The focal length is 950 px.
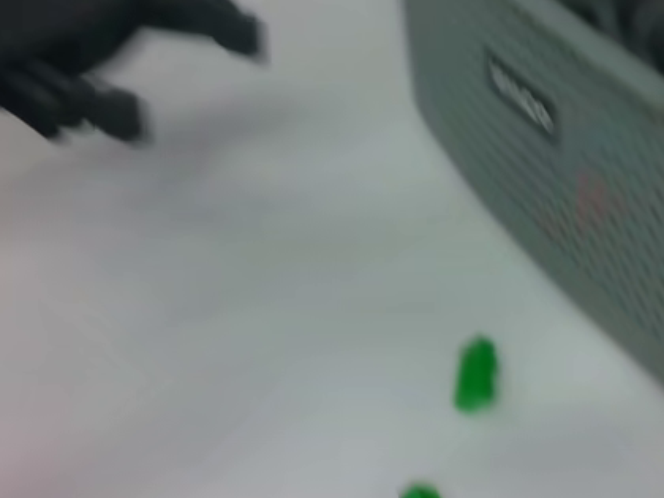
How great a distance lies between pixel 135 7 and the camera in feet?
1.582

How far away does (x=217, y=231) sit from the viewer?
51.5 centimetres

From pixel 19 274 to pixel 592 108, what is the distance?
31.9 centimetres

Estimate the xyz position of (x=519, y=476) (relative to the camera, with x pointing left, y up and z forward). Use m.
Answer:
(-0.077, -0.093, 0.385)

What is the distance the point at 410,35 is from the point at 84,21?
15.5cm

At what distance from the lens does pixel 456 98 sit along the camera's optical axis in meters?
0.457

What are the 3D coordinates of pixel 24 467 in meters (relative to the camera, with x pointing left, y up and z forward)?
(0.134, -0.096, 0.433)

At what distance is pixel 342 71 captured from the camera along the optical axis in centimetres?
59.5

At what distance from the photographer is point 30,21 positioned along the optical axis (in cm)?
45.5

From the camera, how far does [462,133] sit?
0.471 m

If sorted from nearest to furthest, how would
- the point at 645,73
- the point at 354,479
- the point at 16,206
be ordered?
1. the point at 645,73
2. the point at 354,479
3. the point at 16,206

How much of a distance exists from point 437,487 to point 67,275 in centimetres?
23.3

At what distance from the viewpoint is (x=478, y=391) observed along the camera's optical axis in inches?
16.31

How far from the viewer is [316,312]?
1.525 feet

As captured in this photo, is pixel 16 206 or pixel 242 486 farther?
pixel 16 206

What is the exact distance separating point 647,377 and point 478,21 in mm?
168

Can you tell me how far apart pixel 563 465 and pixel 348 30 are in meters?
0.342

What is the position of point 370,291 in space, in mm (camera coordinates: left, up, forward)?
(-19, -21, 468)

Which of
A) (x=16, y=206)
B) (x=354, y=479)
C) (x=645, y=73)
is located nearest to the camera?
(x=645, y=73)

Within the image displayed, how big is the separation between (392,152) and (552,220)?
0.473 ft

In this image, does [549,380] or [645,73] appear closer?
[645,73]

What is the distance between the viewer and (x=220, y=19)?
19.36 inches

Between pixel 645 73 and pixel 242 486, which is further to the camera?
pixel 242 486
